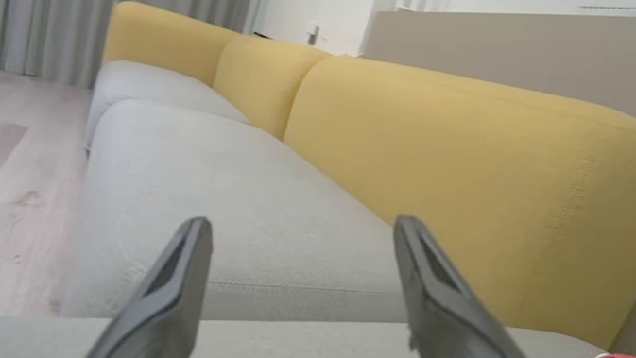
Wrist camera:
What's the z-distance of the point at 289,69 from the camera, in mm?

Around 1714 millimetres.

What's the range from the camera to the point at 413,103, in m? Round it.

Around 1.05 metres.

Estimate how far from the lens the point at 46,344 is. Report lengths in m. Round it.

Around 0.30 metres.

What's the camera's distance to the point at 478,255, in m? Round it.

Around 0.79 metres.

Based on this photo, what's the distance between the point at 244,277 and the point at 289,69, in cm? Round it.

Around 127 centimetres.

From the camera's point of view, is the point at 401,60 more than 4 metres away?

No.

